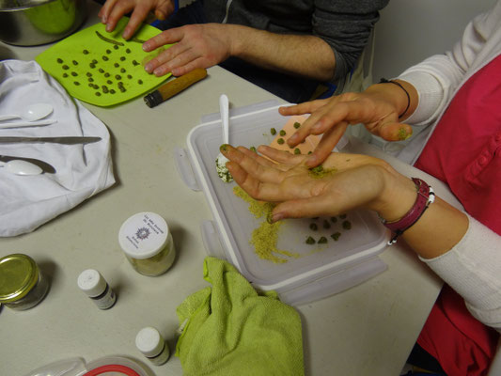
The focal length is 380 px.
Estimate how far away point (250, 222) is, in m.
0.469
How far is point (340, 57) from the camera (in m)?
0.692
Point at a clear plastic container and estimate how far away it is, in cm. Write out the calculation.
Location: (291, 234)
Endpoints: (188, 134), (350, 287)
Size in pixels = sqrt((350 - 188)**2 + (287 - 134)**2) = 223 px
Actual size ~ 26.9 cm
Depth = focal length * actual size / size in pixels = 380 * 26.9 / 223 = 45.8 cm
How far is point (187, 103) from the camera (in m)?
0.581
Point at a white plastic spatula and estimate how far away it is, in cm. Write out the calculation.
Location: (226, 140)
Endpoints: (224, 94), (224, 180)
Size in pixels = 180 - 94 = 86 px
Actual size ~ 11.4 cm
Depth = focal length * actual size / size in pixels = 380 * 11.4 / 86 = 50.4 cm
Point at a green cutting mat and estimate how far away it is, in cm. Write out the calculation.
Location: (102, 64)
Endpoints: (37, 61), (170, 73)
Size in pixels = sqrt((170 - 37)**2 + (73 - 61)**2) = 134 px
Actual size ~ 21.1 cm
Depth = focal length * actual size / size in pixels = 380 * 21.1 / 134 = 59.8 cm
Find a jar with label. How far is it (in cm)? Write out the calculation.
Location: (148, 243)
Endpoints: (134, 214), (161, 274)
Size in pixels = sqrt((161 - 134)**2 + (274 - 214)**2) = 66 px
Actual size ~ 6.5 cm
Depth = focal length * actual size / size in pixels = 380 * 6.5 / 66 = 37.4 cm
